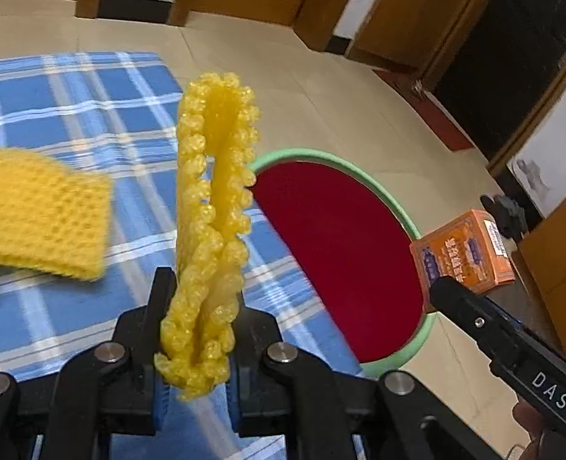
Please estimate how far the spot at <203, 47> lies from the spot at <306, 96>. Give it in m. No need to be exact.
about 0.5 m

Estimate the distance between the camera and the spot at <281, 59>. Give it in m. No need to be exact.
about 1.8 m

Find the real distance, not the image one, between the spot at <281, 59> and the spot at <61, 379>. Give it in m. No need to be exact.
about 2.0 m

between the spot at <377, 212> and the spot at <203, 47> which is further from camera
the spot at <203, 47>

